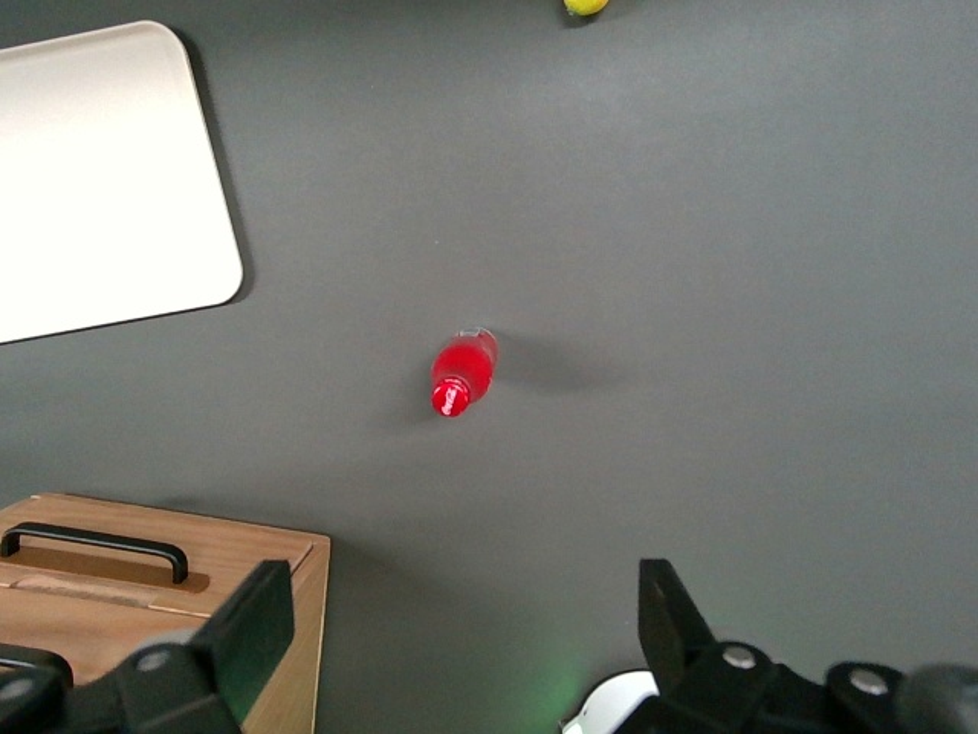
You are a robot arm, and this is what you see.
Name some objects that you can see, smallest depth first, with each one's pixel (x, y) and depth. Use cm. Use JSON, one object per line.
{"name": "red bottle", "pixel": [462, 373], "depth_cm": 46.4}
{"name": "wooden box", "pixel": [89, 606], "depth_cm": 48.1}
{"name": "white plastic object", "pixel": [113, 208], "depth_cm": 58.3}

